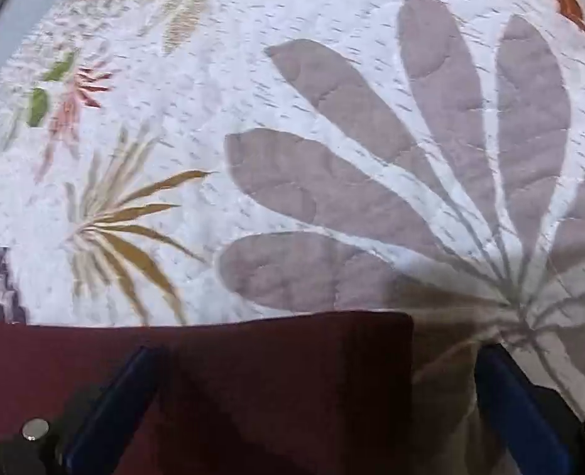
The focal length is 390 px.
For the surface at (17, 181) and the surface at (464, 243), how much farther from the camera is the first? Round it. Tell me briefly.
Looks like 13 centimeters.
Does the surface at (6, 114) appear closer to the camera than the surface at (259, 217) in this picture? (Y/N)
N.
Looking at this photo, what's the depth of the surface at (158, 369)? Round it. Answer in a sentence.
I'd estimate 11 centimeters.
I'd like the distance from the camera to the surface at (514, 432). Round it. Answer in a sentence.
It's 7 centimeters away.
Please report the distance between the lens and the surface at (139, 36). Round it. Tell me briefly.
18 centimeters from the camera.
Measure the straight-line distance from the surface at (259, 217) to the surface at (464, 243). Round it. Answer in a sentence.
They're about 6 centimeters apart.
